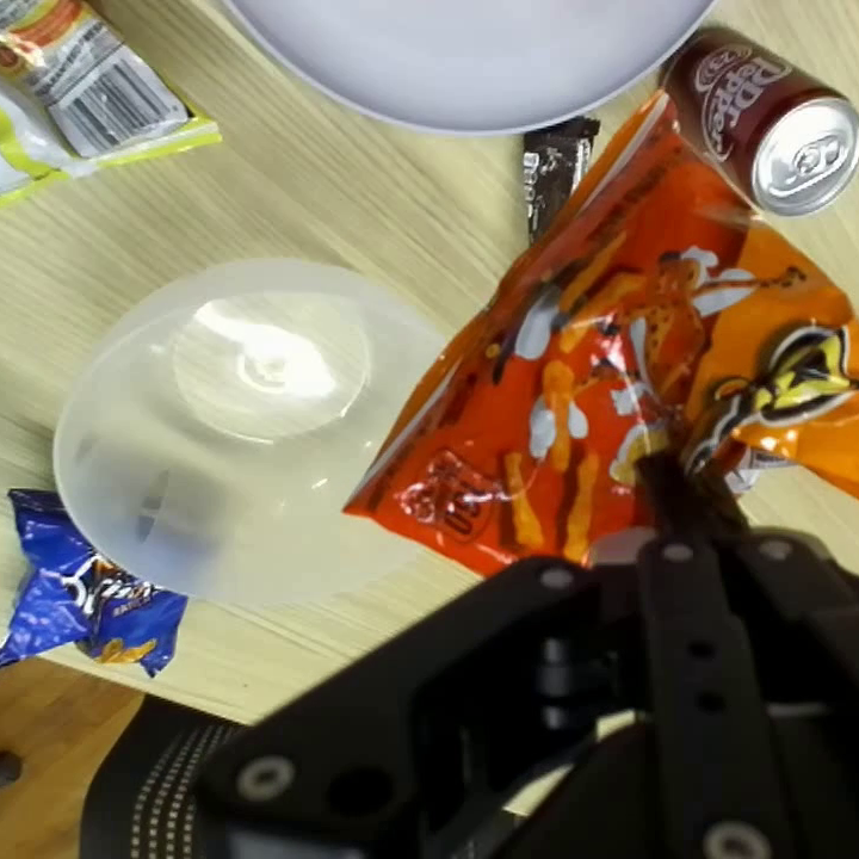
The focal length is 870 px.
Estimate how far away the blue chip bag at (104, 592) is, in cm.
48.9
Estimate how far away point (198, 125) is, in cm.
35.5
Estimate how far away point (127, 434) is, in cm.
46.3
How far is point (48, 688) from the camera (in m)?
1.664
